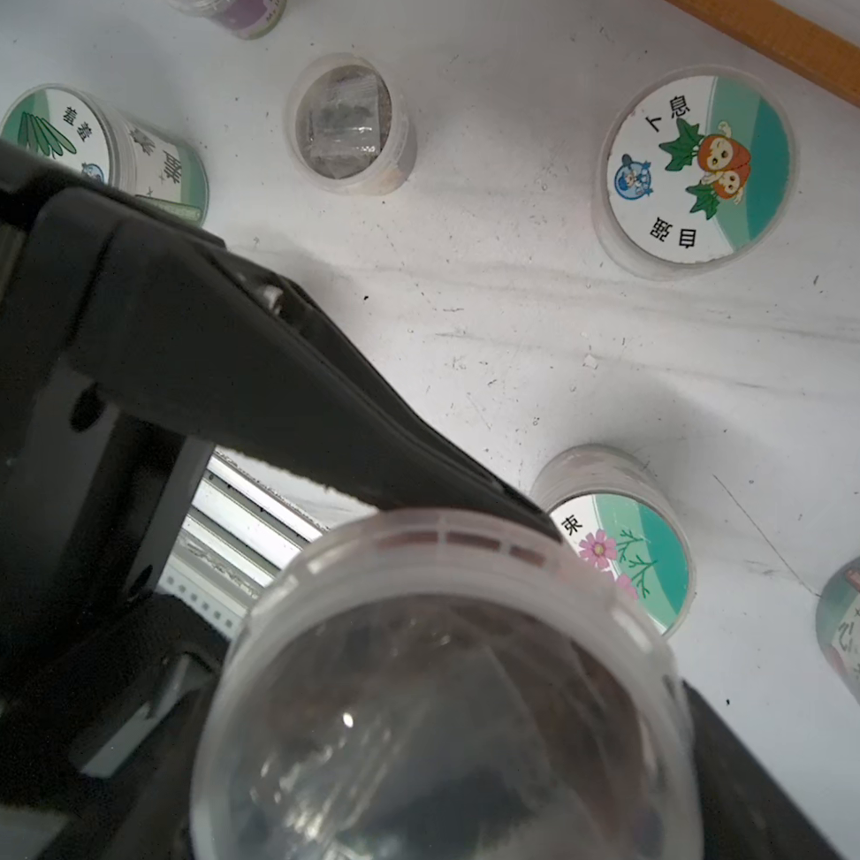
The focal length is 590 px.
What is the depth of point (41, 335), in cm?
7.7
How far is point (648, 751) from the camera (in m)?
0.069
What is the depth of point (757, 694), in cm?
36.2
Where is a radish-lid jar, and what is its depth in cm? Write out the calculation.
Location: (697, 169)
Opposite edges: (624, 109), (759, 244)
Size in pixels = √((759 − 624)² + (244 − 109)²) = 191 px
Real size ≈ 8.1 cm
Depth = focal length × real size / size in pixels = 590 × 8.1 / 191 = 25.0 cm
